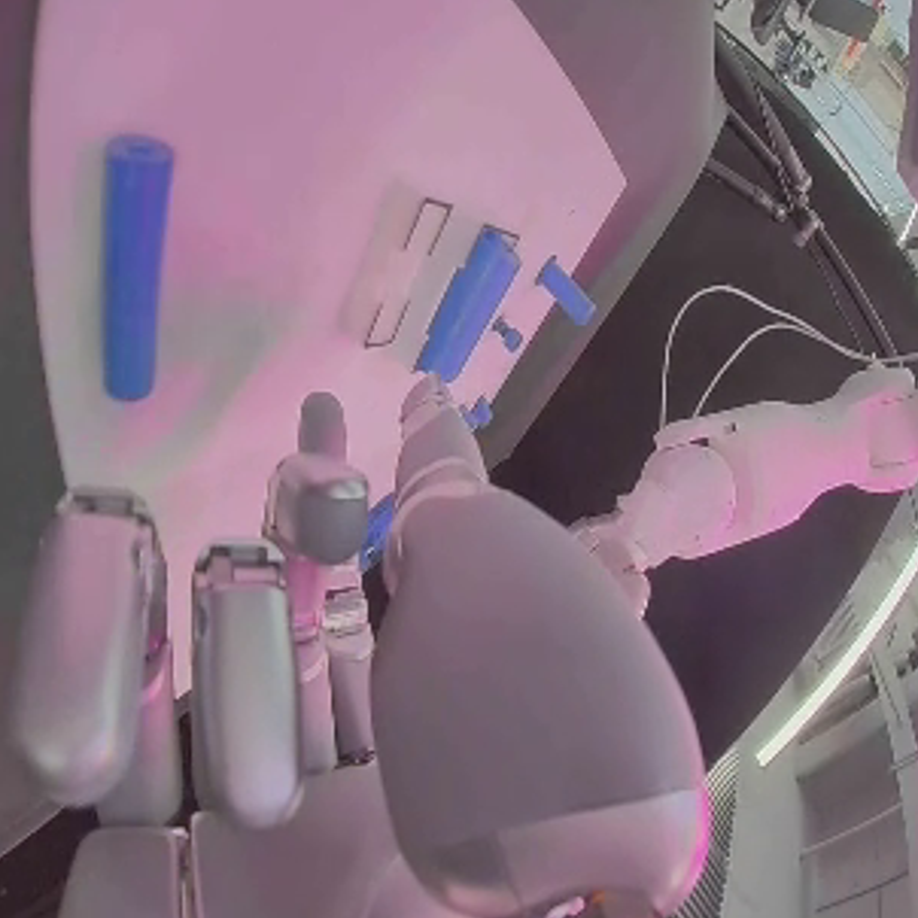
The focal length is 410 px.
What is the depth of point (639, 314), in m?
0.66
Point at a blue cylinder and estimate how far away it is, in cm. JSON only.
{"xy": [138, 259], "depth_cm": 6.9}
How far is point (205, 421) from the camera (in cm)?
13.7
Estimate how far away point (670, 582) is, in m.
0.97
